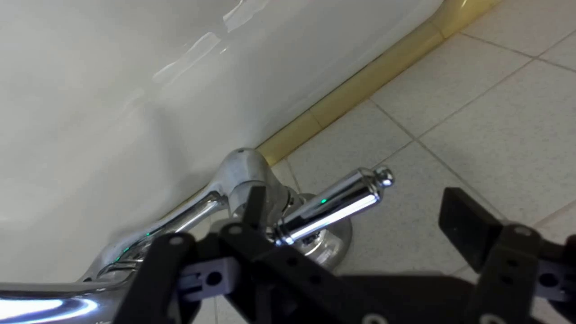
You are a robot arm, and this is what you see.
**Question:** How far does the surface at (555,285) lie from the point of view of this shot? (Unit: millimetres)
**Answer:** 114

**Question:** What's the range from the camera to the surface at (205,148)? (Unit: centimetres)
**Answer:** 41.8

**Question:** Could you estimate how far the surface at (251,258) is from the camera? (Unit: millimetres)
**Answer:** 96

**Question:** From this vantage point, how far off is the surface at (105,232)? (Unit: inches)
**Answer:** 16.7

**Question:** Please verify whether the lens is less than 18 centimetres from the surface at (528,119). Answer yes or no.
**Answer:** No.

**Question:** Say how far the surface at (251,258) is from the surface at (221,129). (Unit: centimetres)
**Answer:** 34.8

